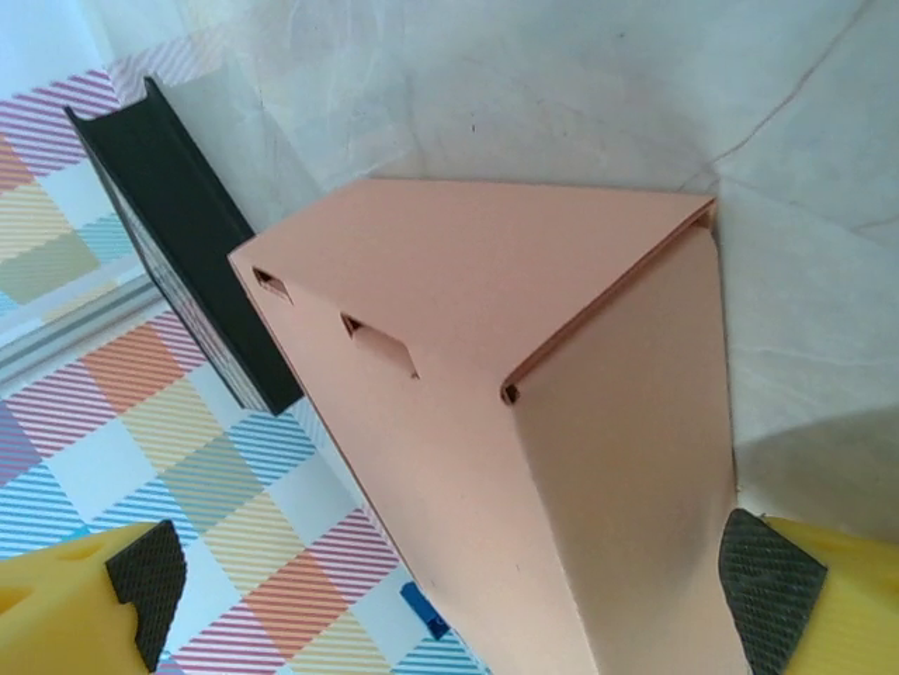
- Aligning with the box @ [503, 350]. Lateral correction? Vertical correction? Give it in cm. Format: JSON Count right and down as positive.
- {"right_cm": 0.5, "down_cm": -4.4}
